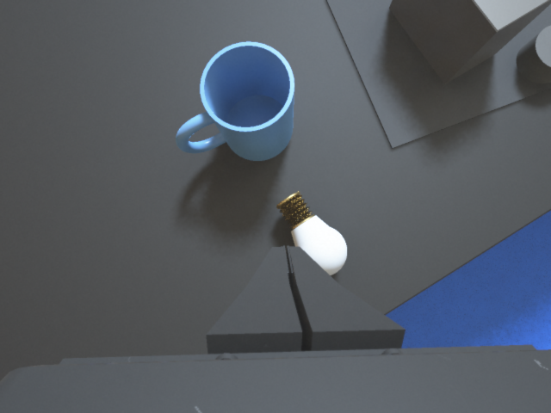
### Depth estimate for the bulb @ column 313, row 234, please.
24.3 centimeters

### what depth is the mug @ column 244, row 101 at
29.6 centimeters

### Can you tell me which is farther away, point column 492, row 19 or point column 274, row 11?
point column 274, row 11

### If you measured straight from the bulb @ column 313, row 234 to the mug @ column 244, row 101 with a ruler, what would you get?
15.2 centimeters

